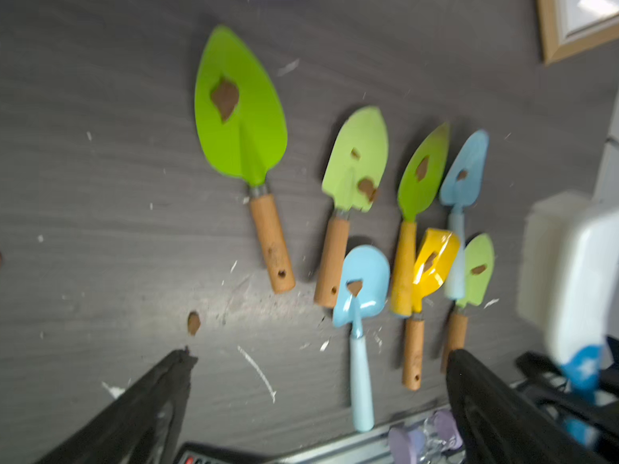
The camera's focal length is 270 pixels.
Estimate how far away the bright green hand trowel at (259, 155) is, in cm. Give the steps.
Real span ≈ 6.1 cm
Opposite edges: (216, 169), (285, 148)
Span in the image = √((285 − 216)² + (169 − 148)²) = 72 px
Distance from the camera = focal length × real span ÷ span in the image = 270 × 6.1 ÷ 72 = 22.9 cm
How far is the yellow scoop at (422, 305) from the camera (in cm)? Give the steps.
Real span ≈ 18.2 cm
Opposite edges: (402, 378), (444, 230)
Span in the image = √((444 − 402)² + (378 − 230)²) = 154 px
Distance from the camera = focal length × real span ÷ span in the image = 270 × 18.2 ÷ 154 = 31.9 cm
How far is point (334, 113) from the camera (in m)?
0.262
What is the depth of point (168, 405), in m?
0.084
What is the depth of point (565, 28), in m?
0.357
